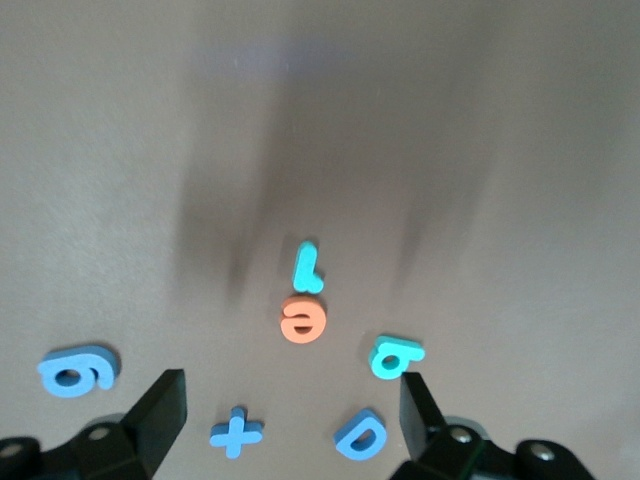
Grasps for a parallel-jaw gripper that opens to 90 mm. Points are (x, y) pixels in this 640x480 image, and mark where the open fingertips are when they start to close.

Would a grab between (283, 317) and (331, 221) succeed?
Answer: No

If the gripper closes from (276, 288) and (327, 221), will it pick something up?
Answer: No

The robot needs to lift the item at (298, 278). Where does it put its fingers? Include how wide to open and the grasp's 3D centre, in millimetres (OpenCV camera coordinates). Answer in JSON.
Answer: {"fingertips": [[271, 269], [339, 261]], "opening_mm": 37, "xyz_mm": [-9, 13, 211]}

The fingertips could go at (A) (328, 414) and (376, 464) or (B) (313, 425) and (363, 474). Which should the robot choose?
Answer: A

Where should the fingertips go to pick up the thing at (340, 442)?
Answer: [[320, 453], [398, 418]]

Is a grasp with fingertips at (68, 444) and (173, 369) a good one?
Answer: No

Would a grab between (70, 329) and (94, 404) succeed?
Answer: Yes

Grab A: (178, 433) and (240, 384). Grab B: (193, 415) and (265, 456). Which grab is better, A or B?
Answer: B

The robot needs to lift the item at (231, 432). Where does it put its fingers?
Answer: [[205, 454], [265, 406]]

